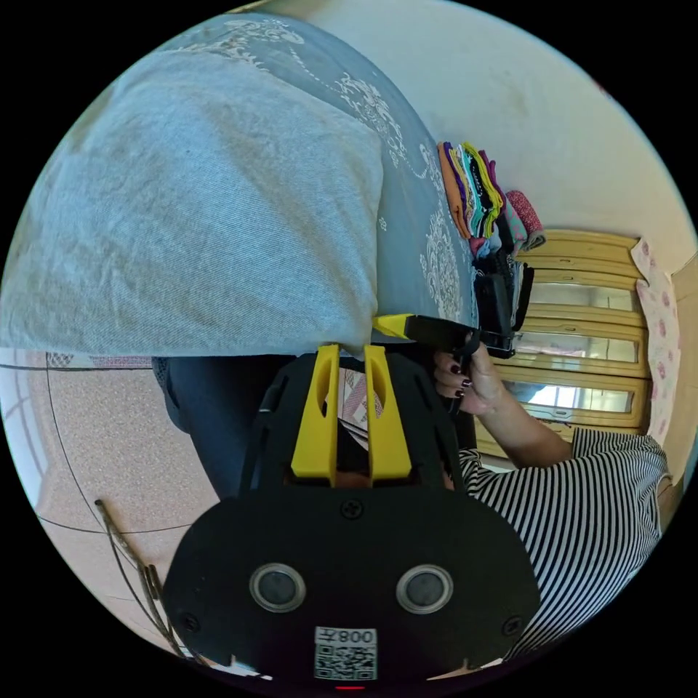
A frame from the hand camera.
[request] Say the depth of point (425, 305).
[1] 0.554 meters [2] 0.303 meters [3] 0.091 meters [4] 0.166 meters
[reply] 1
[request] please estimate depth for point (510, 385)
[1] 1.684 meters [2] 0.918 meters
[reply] 1
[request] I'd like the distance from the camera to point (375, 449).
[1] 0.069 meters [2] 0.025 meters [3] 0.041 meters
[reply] 1
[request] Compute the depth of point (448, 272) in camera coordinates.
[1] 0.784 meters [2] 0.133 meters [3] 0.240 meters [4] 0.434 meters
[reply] 1
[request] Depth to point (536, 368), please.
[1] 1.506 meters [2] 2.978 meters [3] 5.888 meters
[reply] 1
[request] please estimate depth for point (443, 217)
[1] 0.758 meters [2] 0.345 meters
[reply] 1
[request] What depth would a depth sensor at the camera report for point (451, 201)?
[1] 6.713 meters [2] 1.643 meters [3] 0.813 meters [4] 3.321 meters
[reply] 3
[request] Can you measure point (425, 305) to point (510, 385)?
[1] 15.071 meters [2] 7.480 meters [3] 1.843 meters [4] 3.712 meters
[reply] 3
